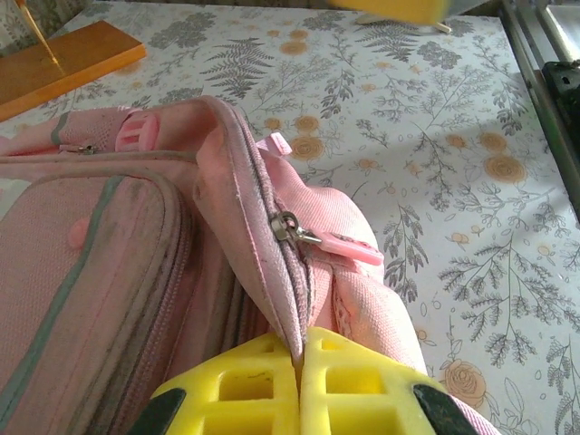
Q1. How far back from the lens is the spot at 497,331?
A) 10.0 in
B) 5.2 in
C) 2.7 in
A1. A) 10.0 in

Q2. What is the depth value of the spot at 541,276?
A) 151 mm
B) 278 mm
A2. B) 278 mm

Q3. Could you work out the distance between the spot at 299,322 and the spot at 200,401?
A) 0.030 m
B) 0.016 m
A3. A) 0.030 m

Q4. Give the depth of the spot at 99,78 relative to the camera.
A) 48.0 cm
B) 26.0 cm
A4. A) 48.0 cm

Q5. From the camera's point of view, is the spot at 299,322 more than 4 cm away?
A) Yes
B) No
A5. A) Yes

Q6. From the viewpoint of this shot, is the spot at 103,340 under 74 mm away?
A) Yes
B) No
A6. B) No

